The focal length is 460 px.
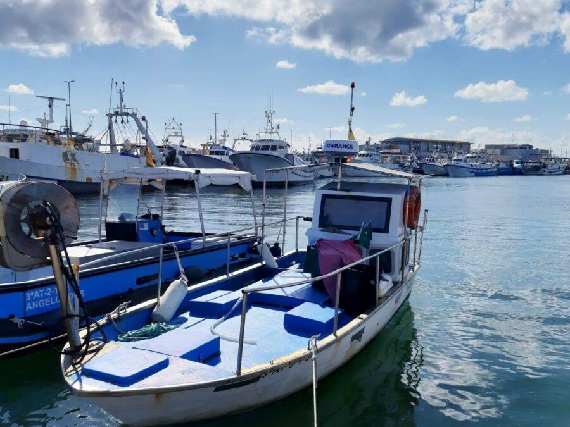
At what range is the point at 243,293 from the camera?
5071 mm

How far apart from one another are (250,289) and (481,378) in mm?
4712

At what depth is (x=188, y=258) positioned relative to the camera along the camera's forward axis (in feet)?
35.1

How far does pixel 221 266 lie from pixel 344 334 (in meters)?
6.06

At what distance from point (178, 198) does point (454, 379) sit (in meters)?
31.6

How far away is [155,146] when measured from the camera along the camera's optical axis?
42436mm

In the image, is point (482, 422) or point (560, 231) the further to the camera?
point (560, 231)

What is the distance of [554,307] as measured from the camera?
11154mm

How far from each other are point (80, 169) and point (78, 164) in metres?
0.37

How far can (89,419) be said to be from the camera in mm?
5948

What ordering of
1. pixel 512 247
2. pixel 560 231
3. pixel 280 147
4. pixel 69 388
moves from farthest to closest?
1. pixel 280 147
2. pixel 560 231
3. pixel 512 247
4. pixel 69 388

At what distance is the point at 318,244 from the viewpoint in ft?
28.0

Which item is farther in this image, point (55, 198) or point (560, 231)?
point (560, 231)

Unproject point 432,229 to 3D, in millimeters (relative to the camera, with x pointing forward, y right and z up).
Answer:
(23248, 7380, -791)

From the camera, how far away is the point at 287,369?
18.0 ft

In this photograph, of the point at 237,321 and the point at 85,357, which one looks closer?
the point at 85,357

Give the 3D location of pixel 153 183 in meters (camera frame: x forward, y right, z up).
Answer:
(11.52, -3.27, 0.76)

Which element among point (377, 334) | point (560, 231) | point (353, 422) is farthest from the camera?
point (560, 231)

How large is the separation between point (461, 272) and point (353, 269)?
8.53m

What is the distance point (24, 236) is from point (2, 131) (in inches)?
1419

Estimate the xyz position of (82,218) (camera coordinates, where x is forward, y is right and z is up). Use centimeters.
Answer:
(2410, -1057, -26)

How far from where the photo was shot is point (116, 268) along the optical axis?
8974 millimetres

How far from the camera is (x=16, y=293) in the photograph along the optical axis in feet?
23.9
